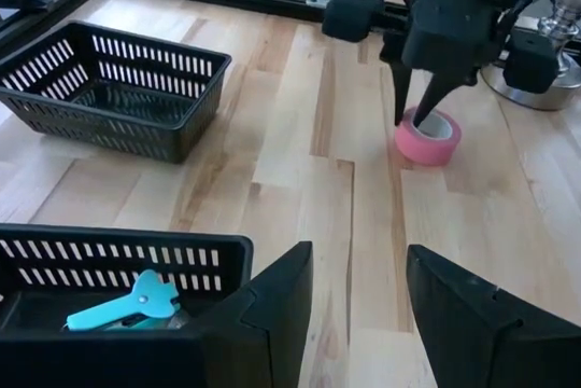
Looking at the gripper, is the black basket at pixel (109, 87) off to its left or its right? Reply in plain English.
Answer:
With respect to the fingers, the black basket at pixel (109, 87) is located on the left.
Relative to the claw's center line in the wrist camera, how far up or down is the black basket at pixel (109, 87)? Reply in plain English.
Answer:
Relative to where the jaws point in the wrist view, the black basket at pixel (109, 87) is 4.0 cm up.
Along the approach axis, how far is the black basket at pixel (109, 87) ahead of the jaws? Reply in plain English.
Answer:
In the gripper's forward direction, the gap from the tips to the black basket at pixel (109, 87) measures 26.2 cm.
